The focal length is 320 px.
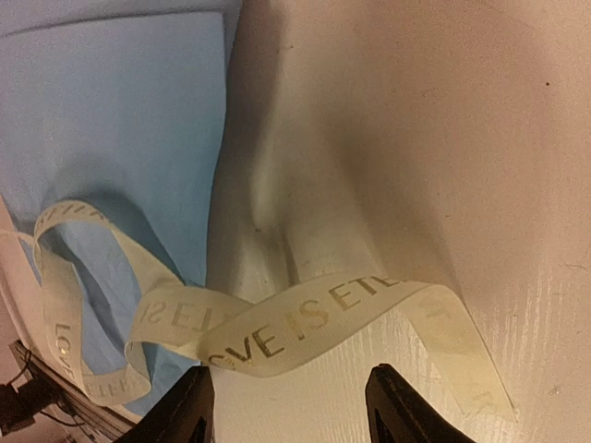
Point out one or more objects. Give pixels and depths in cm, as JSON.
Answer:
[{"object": "paper", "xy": [112, 120], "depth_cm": 10.0}]

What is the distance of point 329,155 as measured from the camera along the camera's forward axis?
11.7 centimetres

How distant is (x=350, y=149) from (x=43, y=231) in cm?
15.9

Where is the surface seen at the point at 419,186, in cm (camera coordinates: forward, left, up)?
(10.6, -4.6, 1.2)

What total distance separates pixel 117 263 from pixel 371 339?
12.3 cm

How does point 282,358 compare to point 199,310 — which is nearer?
point 282,358

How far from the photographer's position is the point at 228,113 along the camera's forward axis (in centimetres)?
13.1

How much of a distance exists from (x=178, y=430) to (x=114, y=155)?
0.314ft

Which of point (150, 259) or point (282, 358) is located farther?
point (150, 259)

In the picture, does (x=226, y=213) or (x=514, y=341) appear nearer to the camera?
(x=514, y=341)

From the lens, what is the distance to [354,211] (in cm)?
11.9

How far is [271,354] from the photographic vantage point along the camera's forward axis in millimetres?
86

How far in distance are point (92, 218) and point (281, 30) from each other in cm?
11.1

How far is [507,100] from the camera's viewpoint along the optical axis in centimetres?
8.4

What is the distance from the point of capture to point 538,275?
9.2cm

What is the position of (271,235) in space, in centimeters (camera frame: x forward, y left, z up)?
(13.8, 0.7, -0.6)

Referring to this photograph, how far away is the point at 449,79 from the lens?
0.09 m

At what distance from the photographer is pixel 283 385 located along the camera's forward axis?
163 millimetres
